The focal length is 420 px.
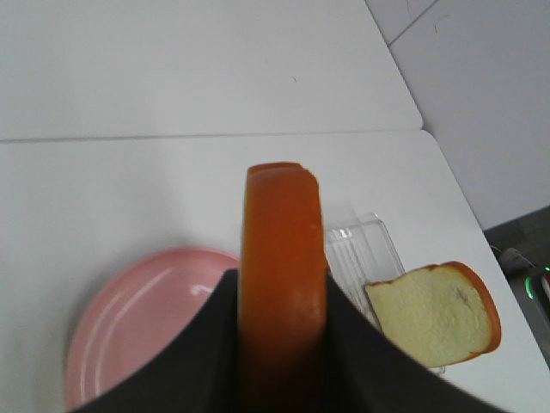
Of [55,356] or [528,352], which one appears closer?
[55,356]

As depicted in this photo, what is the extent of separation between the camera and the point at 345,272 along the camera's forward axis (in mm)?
526

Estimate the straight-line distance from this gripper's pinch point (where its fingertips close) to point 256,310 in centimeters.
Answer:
3.5

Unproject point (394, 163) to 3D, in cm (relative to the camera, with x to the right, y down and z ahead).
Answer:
(19.1, -3.9, 67.3)

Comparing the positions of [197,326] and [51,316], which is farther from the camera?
[51,316]

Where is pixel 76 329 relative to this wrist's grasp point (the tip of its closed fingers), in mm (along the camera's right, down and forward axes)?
(-162, 85, 231)

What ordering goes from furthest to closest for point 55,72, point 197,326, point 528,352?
point 528,352, point 55,72, point 197,326

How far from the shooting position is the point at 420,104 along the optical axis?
0.78 meters

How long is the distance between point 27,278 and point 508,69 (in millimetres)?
689

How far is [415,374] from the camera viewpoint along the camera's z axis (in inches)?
2.73

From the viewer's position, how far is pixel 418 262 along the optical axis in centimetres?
60.1

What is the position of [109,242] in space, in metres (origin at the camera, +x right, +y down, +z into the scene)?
(-0.152, 0.051, 0.397)

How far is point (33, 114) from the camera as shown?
41.5 centimetres

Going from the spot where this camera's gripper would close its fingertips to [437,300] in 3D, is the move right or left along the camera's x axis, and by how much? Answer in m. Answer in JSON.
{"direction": "right", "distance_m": 0.174}

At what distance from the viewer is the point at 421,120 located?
770 mm

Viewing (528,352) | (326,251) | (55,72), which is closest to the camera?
(55,72)

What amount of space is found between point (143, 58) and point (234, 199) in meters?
0.20

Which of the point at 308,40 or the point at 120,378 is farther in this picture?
the point at 308,40

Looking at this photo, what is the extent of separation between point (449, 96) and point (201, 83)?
0.44 metres

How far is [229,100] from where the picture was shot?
1.819ft

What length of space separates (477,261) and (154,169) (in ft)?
1.70

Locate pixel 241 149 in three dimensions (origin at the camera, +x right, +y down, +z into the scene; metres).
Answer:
(-0.040, -0.047, 0.526)

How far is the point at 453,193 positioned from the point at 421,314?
1.049ft

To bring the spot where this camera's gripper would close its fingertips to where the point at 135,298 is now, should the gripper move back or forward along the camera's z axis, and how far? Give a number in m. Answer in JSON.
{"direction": "forward", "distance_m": 0.257}

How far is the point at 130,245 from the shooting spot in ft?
1.33

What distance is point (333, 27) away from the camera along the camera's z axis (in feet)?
2.48
